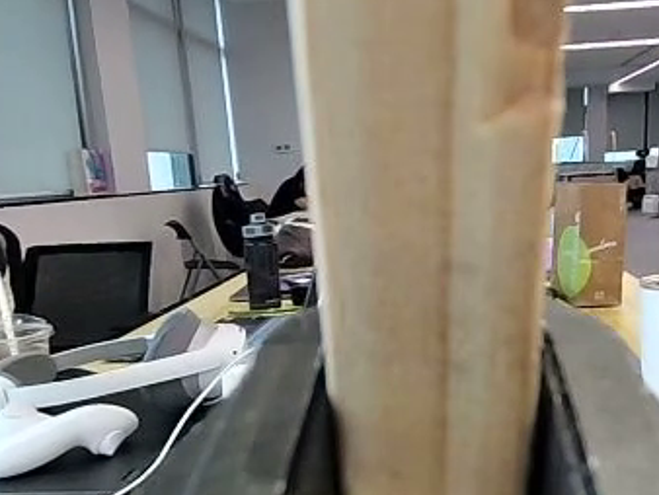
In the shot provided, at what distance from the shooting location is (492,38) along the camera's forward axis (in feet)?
0.179

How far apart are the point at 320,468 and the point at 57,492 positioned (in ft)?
2.054

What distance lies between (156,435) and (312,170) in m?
0.690

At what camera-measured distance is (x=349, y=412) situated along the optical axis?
2.67 inches

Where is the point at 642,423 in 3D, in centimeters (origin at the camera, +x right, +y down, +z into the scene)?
(3.3, 1.9, 5.7)

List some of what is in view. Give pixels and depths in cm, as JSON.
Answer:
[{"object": "leg", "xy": [435, 162], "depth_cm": 5.8}]

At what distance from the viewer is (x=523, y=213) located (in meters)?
0.058

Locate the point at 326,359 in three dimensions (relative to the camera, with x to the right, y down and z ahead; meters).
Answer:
(0.000, 0.013, 0.068)

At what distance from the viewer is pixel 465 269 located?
0.060 metres

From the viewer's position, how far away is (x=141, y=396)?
0.727 metres

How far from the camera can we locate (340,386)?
0.067m

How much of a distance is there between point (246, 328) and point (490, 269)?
1.212 meters

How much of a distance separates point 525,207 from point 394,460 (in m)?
0.033

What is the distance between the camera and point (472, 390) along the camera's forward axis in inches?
2.49

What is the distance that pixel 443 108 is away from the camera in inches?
2.23
